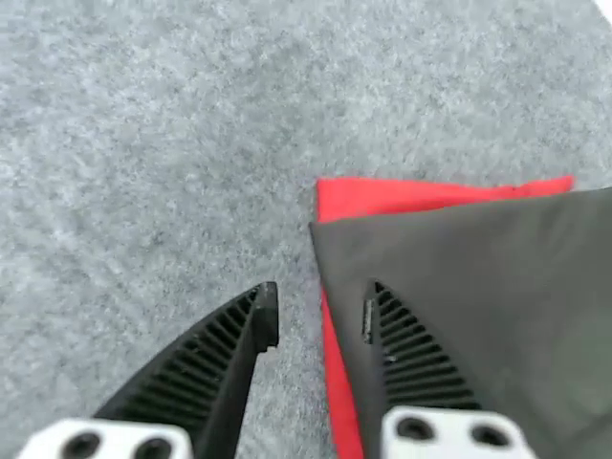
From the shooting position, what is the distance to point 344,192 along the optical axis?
9.61 inches

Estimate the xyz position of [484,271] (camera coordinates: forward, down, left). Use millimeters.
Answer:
(245, 26, -106)

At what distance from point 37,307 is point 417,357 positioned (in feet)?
0.56

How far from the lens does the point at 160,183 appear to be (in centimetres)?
22.0

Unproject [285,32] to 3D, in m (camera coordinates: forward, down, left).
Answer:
(0.266, -0.118, 0.006)

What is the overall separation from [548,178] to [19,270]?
316mm

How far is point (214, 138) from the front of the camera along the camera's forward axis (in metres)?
0.23

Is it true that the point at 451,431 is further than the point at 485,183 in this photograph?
No

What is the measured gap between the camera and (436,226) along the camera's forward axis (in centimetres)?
24.2

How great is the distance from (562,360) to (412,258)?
102 millimetres

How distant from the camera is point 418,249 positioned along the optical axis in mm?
235

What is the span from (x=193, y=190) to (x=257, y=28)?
11.1cm

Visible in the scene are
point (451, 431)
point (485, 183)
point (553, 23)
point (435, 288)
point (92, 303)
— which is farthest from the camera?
point (553, 23)

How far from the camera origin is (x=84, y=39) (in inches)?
9.00

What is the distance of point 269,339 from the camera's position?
123 mm

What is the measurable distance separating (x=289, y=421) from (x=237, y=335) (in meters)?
0.12

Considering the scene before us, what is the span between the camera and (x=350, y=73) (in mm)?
273

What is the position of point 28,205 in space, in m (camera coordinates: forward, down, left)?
(0.200, -0.009, 0.122)

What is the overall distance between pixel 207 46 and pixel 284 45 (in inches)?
1.83

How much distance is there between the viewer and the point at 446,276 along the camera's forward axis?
236mm

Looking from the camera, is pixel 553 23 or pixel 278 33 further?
pixel 553 23

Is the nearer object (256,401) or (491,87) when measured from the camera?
(256,401)

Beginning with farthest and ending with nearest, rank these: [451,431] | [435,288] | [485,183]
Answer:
[485,183]
[435,288]
[451,431]
